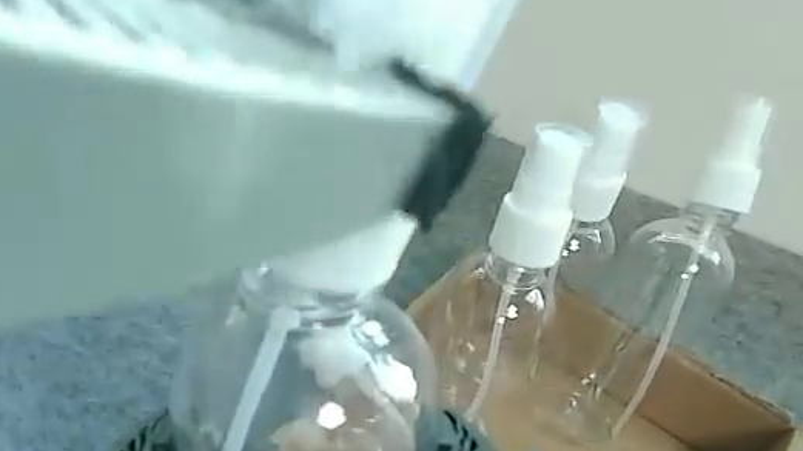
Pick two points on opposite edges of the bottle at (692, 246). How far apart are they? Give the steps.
True size ≈ 13.7 cm
Opposite edges: (569, 425), (760, 148)
Size in the image = √((760 - 569)² + (425 - 148)²) = 336 px
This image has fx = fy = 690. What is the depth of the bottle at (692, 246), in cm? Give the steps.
Distance from the camera = focal length · true size / size in the image = 690 · 13.7 / 336 = 28.1 cm
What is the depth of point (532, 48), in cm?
44.0
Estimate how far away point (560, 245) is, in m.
0.218
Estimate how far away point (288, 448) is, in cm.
10.3
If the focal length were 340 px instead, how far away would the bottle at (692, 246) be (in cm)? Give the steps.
Distance from the camera = focal length · true size / size in the image = 340 · 13.7 / 336 = 13.9 cm
